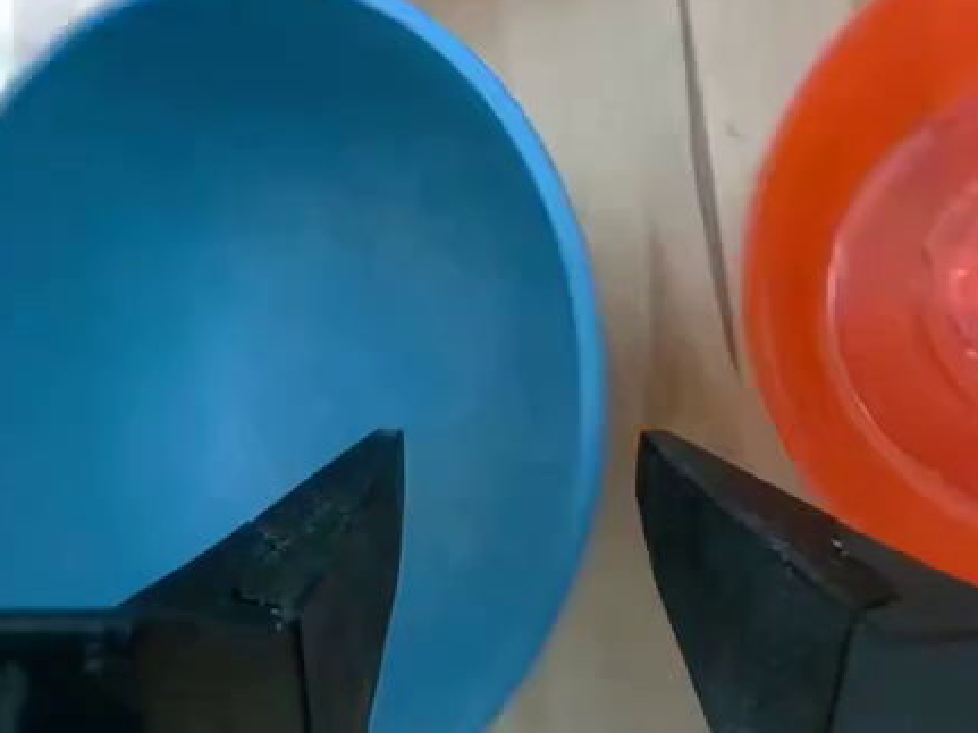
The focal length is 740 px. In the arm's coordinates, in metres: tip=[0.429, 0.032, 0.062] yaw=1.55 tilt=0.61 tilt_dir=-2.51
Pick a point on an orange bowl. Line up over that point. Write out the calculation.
Orange bowl: at (972, 325)
Where the gripper would land: (612, 448)
Gap right in the picture ≈ 0.072 m
Gap up in the picture ≈ 0.023 m
Picture right, in the arm's axes = (cos(yaw), sin(yaw)) = (cos(1.55), sin(1.55)) = (0.021, 1.000)
Picture up, in the arm's axes = (-sin(yaw), cos(yaw)) = (-1.000, 0.021)
Move = gap right × picture right + gap up × picture up = 0.072 × (0.021, 1.000) + 0.023 × (-1.000, 0.021) = (-0.021, 0.072) m
Goal = tip + move = (0.429, 0.032) + (-0.021, 0.072) = (0.408, 0.104) m
Length of the move = √((-0.021)² + 0.072²) = 0.075 m
Lined up to begin with (within 0.02 m)? 0.075 ≥ 0.02, so no
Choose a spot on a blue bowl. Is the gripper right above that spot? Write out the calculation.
Blue bowl: at (246, 305)
Where the gripper would land: (612, 448)
Gap right in the picture ≈ -0.090 m
Gap up in the picture ≈ 0.036 m
Picture right, in the arm's axes = (cos(yaw), sin(yaw)) = (cos(1.55), sin(1.55)) = (0.021, 1.000)
Picture up, in the arm's axes = (-sin(yaw), cos(yaw)) = (-1.000, 0.021)
Move = gap right × picture right + gap up × picture up = -0.090 × (0.021, 1.000) + 0.036 × (-1.000, 0.021) = (-0.038, -0.089) m
Goal = tip + move = (0.429, 0.032) + (-0.038, -0.089) = (0.391, -0.057) m
Length of the move = √((-0.038)² + (-0.089)²) = 0.097 m
Lined up (within 0.02 m)? 0.097 ≥ 0.02, so no
